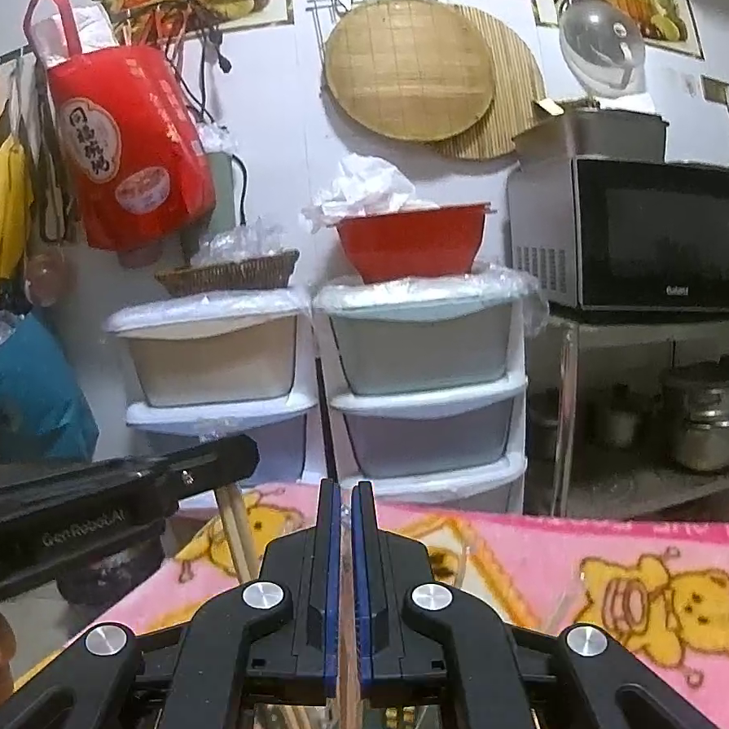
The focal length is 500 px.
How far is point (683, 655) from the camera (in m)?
0.337
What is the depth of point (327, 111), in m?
1.001
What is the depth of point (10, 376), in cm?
85.6
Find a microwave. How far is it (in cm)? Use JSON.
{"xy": [651, 234], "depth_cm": 70.5}
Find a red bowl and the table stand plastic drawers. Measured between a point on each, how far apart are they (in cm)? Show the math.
Red bowl: at (410, 242), depth ≈ 78.1 cm
Table stand plastic drawers: at (423, 393), depth ≈ 81.1 cm
Gap across the image ≈ 24.3 cm
Depth gap = 81.1 - 78.1 = 3.0 cm
Straight-line distance = √(gap across the image² + depth gap²) = √(24.3² + 3.0²) = 24.5 cm
